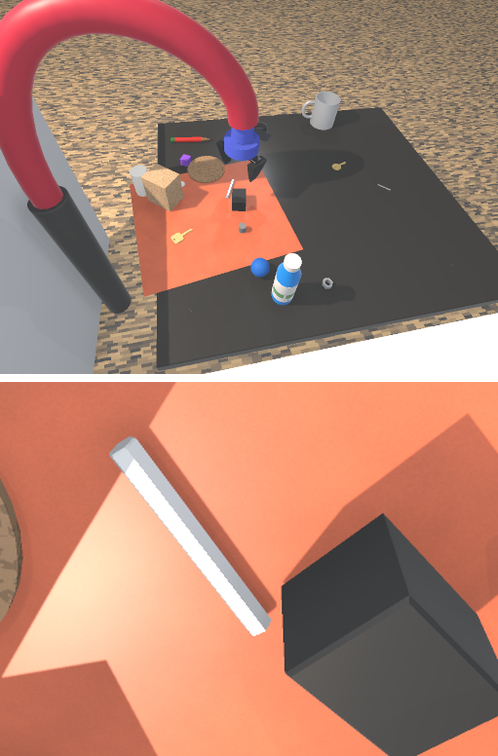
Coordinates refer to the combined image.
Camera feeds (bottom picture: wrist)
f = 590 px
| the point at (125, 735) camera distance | 0.21 m |
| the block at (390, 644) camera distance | 0.13 m |
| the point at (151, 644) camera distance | 0.18 m |
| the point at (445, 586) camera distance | 0.16 m |
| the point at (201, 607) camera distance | 0.17 m |
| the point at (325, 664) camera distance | 0.13 m |
